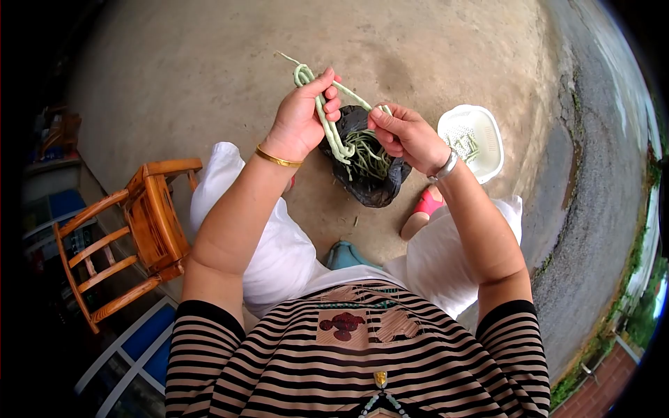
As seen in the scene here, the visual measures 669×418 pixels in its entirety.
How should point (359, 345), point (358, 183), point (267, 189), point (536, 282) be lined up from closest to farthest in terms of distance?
point (359, 345)
point (267, 189)
point (358, 183)
point (536, 282)

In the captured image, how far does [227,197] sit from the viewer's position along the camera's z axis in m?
0.243

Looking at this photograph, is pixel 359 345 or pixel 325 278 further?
pixel 325 278

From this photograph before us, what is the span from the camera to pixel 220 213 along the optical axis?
9.31 inches

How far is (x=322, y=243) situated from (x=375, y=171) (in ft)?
1.065

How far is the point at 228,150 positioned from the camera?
0.318 metres

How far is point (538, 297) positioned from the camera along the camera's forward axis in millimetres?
964

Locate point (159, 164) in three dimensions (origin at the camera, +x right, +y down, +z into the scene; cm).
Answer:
(-60.7, -15.1, 47.0)

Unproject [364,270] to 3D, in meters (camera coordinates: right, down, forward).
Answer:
(0.031, 0.115, 0.409)

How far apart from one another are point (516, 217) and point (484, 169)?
18.81 inches

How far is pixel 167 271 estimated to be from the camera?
48.3 cm

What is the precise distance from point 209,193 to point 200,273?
0.120 metres

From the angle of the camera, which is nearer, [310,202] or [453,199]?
[453,199]

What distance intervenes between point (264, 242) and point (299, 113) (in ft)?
0.722

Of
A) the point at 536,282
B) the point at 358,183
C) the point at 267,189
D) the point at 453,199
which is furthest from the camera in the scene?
the point at 536,282

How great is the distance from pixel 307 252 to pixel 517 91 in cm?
108.6

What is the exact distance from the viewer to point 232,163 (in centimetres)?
33.5

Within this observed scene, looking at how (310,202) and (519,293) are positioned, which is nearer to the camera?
(519,293)

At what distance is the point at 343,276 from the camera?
0.396 m

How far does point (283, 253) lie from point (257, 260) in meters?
0.056

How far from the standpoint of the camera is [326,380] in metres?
0.161

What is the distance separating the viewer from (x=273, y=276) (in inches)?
14.07

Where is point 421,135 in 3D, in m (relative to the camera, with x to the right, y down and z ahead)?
(0.087, -0.093, 0.236)
